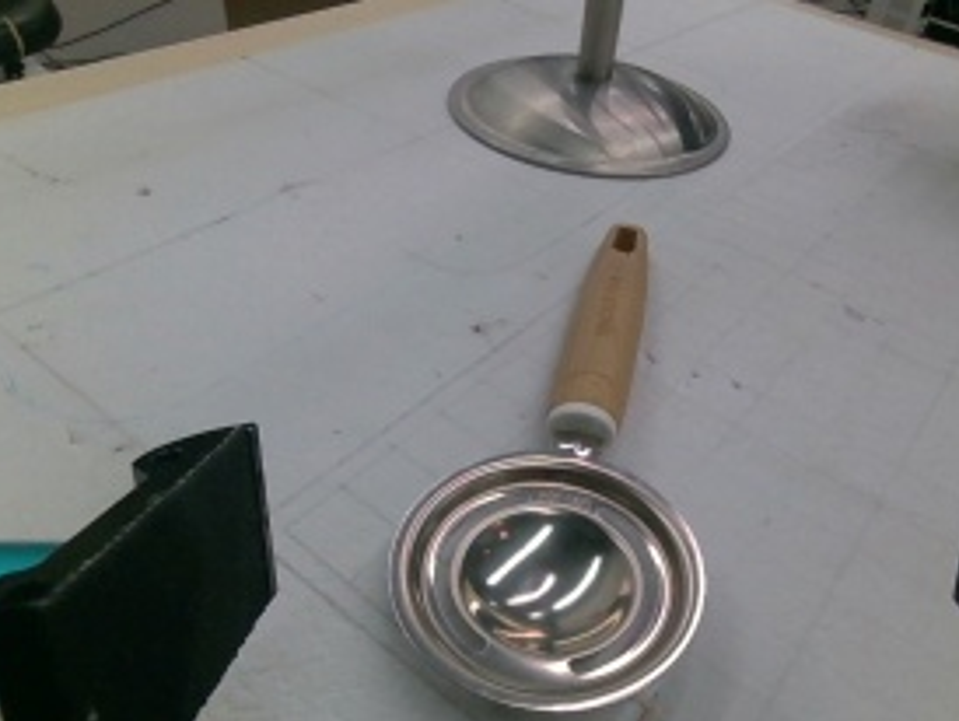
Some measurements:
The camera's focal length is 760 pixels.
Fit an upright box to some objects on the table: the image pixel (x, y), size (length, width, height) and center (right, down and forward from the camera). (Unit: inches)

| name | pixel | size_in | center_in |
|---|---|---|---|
| metal ladle with wooden handle | [533, 582] | [7.5, 2.7, 0.8] | [1.6, 0.6, 8.7] |

